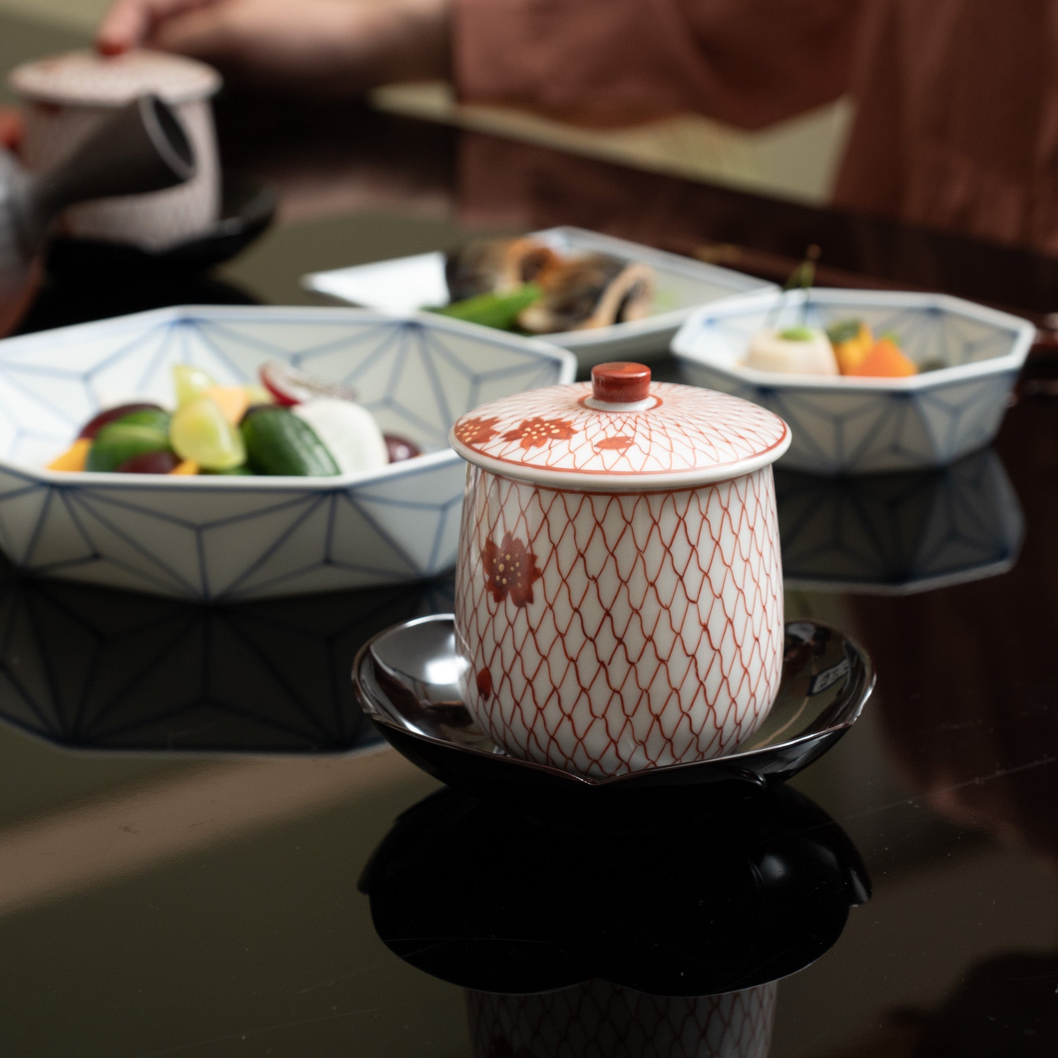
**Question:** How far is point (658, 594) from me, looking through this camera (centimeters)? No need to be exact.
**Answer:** About 43 cm

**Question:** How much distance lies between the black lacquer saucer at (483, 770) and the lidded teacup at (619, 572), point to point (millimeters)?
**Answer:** About 54 mm

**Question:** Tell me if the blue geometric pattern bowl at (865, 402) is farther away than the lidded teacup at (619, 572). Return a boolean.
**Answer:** True

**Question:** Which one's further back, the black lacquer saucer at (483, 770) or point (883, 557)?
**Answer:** Point (883, 557)

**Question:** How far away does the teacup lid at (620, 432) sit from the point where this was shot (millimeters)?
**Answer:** About 429 mm

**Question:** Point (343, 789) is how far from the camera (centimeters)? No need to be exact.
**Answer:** About 49 cm

